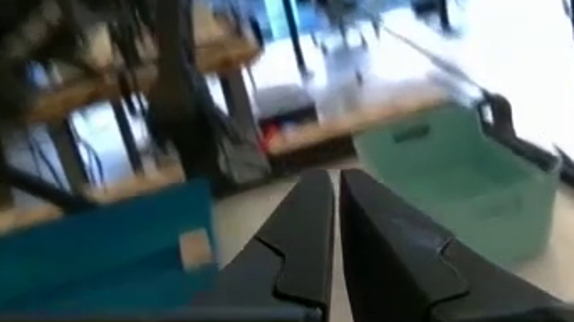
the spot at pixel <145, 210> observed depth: 0.61 metres
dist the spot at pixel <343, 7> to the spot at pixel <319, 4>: 0.19 metres
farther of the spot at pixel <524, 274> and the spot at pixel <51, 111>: The spot at pixel <51, 111>
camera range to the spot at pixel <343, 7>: 4.21 metres
